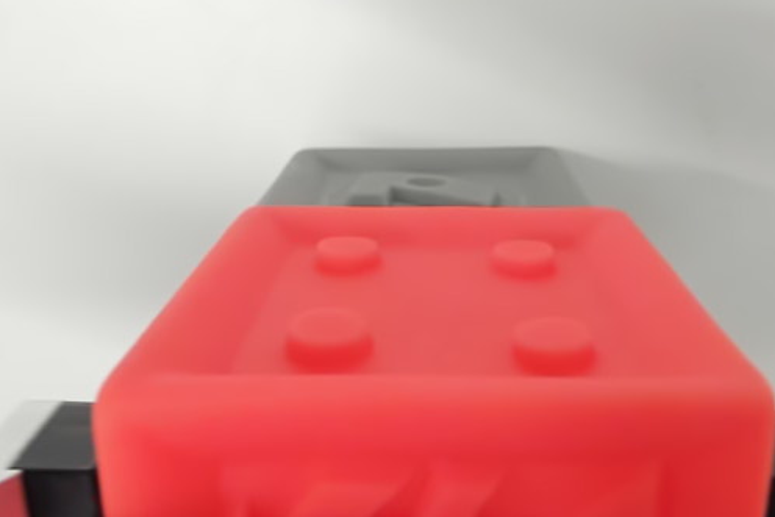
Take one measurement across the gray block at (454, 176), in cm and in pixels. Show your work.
True span: about 6.0 cm
Edges: (278, 176), (572, 176)
Apparent span = 572 - 278 = 294 px
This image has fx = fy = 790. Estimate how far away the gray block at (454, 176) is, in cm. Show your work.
Distance from the camera = focal length * true span / apparent span = 790 * 6.0 / 294 = 16.1 cm
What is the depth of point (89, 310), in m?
0.177
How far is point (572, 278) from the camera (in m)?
0.094
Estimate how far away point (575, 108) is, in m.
0.162
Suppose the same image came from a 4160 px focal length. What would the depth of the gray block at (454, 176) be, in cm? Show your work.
Distance from the camera = focal length * true span / apparent span = 4160 * 6.0 / 294 = 84.9 cm
